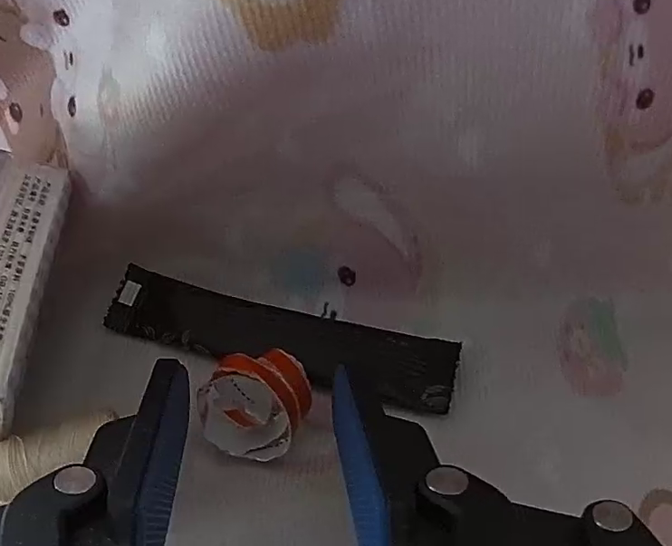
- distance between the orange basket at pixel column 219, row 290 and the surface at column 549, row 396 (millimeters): orange basket not visible
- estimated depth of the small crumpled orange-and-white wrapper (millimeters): 127
